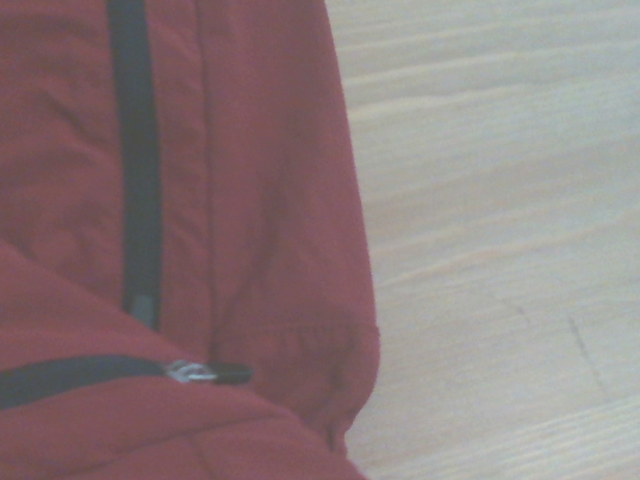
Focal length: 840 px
Which has the larger distance to the camera, the spot at (2,335) or the spot at (228,213)?
The spot at (228,213)

Is the camera more than 20 inches away from the shorts at pixel (16,161)?
No

How far back from the lens is the spot at (321,431)?
8.1 inches

Say how far the spot at (228,213) is from the shorts at pixel (16,161).
2.1 inches

How far away from the viewer does the spot at (588,266) sit?
9.7 inches

